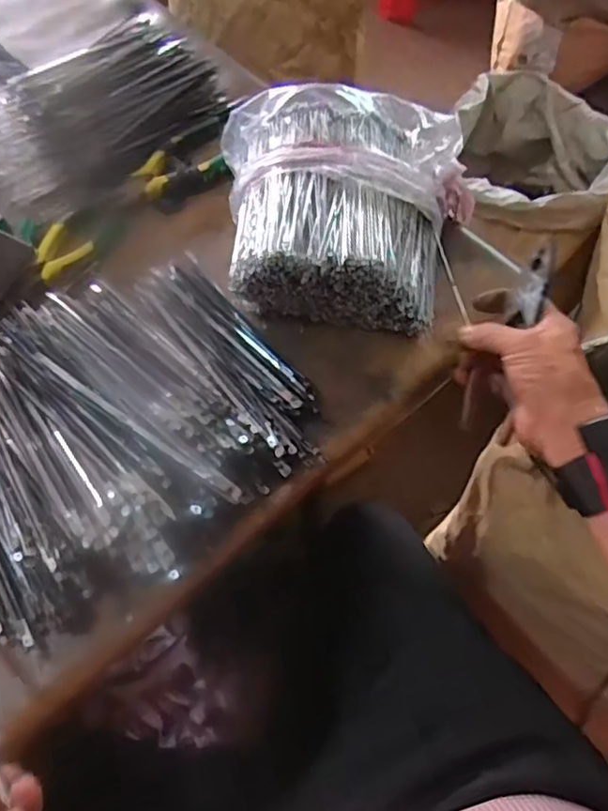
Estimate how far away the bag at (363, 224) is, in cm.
52.9
